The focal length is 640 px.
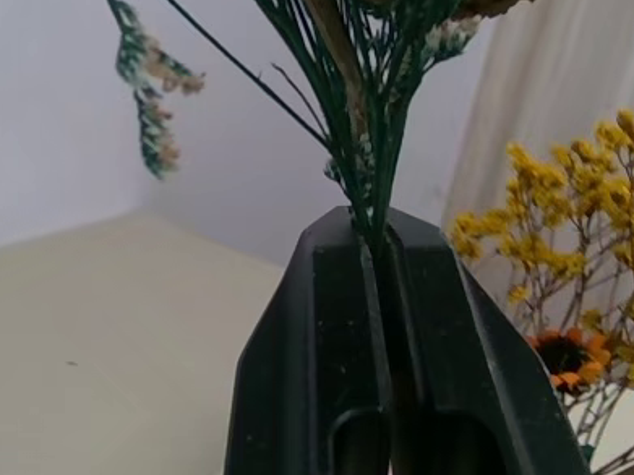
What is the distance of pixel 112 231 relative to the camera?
855 millimetres

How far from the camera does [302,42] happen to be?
3.40 inches

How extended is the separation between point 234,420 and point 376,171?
0.037 metres

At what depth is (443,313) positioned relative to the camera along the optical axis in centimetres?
7.0

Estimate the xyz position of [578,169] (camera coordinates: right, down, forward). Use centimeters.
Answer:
(9.5, -2.5, 23.5)

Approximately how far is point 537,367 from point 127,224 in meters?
0.876

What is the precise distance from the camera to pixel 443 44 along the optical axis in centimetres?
8.2

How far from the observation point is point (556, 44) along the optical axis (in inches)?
47.88

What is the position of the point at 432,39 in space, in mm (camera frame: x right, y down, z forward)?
(15, -26, 82)

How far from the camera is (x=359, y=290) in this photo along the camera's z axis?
2.88 inches

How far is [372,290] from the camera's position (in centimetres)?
7.4

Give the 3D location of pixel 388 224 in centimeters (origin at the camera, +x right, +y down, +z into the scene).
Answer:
(0.9, -0.2, 8.5)

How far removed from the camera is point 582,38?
119.9 cm

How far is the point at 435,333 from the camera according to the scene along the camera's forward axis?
6.9cm

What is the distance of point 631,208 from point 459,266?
0.176m
